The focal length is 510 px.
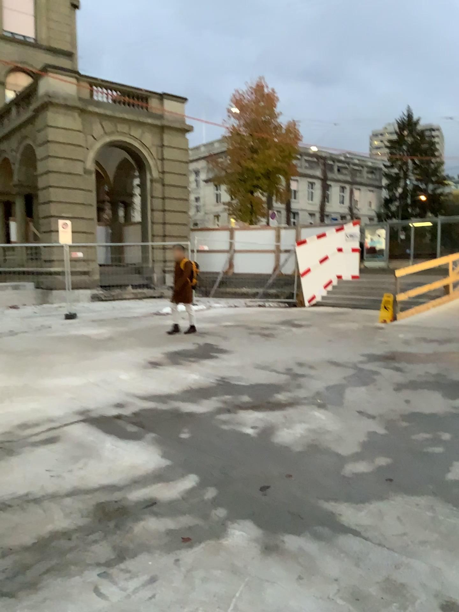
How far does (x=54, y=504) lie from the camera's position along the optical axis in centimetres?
314

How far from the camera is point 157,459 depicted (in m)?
3.81

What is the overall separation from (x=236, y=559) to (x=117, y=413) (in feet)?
8.78

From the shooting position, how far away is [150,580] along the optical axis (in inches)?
94.1

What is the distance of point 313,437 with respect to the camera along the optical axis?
4168 millimetres

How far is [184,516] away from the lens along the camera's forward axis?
2.94 meters

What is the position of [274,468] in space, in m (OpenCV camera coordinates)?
(0.33, 1.19, 3.57)

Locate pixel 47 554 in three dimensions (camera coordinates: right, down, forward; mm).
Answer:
(-931, 1315, 2617)

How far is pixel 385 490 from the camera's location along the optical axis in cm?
319

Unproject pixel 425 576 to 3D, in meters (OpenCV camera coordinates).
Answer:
(0.91, 1.28, 2.35)

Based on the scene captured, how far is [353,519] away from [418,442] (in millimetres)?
1386

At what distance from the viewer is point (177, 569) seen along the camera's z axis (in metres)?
2.47

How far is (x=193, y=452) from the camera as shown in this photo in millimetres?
3934

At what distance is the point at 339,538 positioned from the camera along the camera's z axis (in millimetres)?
2672
